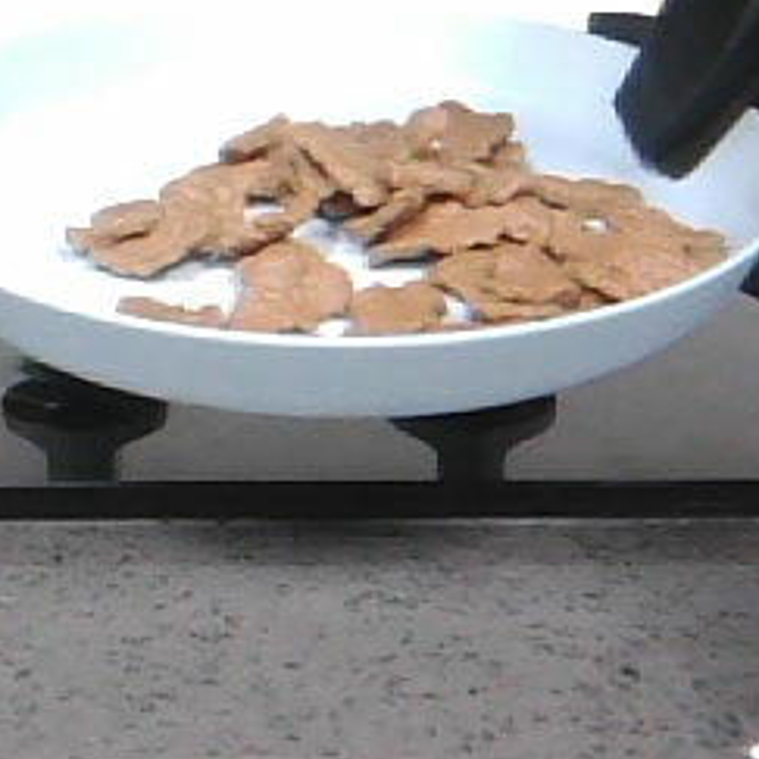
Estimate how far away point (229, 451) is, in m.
0.86
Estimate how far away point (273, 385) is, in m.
0.24
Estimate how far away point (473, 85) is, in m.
0.38
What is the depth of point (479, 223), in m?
0.30
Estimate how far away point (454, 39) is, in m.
0.38
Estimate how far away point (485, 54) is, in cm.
38.1
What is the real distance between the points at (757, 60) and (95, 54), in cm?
15.6
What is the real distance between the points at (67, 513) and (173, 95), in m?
0.13
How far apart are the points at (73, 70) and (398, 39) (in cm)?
8.3
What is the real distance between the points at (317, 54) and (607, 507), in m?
0.15
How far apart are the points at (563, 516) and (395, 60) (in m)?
0.14
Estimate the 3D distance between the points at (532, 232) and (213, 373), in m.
0.09
